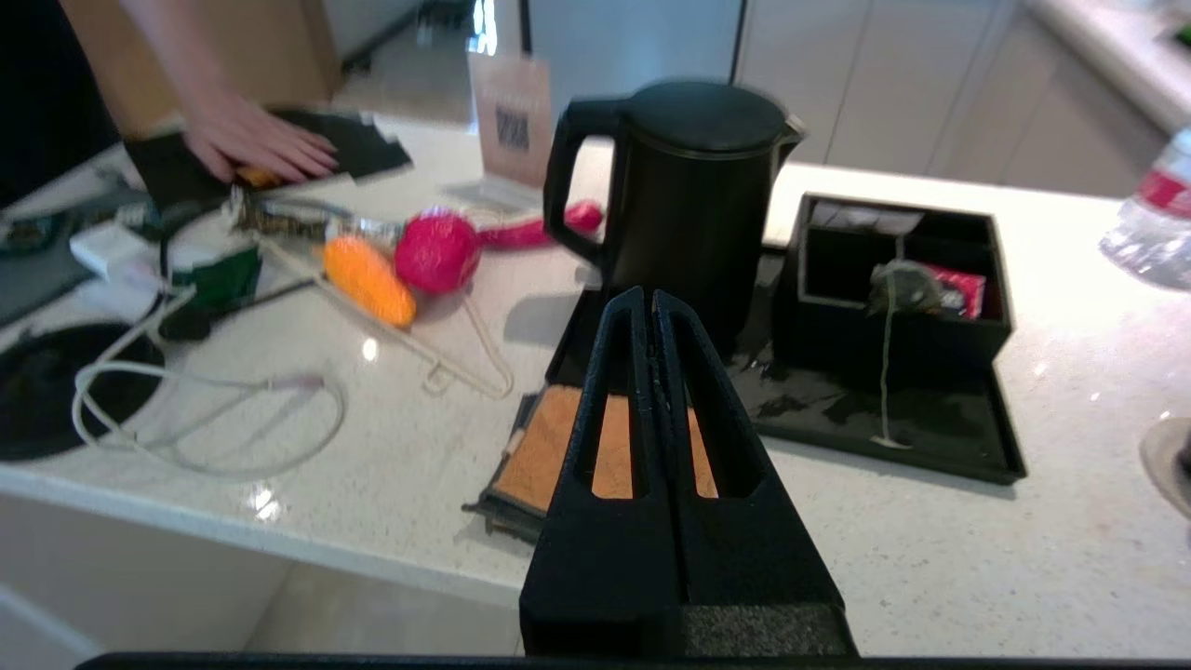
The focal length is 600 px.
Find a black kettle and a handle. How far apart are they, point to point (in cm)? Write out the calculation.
Black kettle: pixel (704, 138), depth ≈ 41.8 cm
Handle: pixel (589, 119), depth ≈ 44.7 cm
Gap across the image ≈ 8.4 cm
Depth gap = 44.7 - 41.8 = 2.9 cm
Distance = sqrt(gap across the image^2 + depth gap^2) = sqrt(8.4^2 + 2.9^2) = 8.9 cm
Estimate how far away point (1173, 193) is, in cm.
57.8
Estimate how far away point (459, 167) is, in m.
0.762
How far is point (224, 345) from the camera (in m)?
0.529
